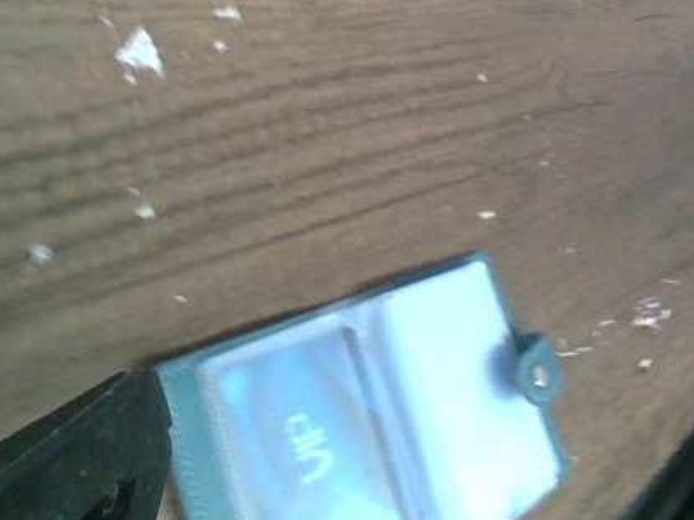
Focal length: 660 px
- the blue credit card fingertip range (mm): 136
